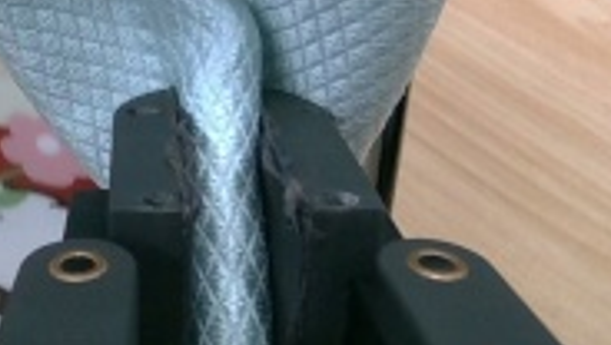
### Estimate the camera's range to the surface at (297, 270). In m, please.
It's roughly 0.079 m from the lens.

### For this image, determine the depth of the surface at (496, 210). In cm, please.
Its depth is about 32.6 cm.

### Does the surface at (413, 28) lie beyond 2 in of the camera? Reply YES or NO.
YES.

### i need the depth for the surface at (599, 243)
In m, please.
It's roughly 0.318 m from the lens.

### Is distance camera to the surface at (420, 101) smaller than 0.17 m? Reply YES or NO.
NO.

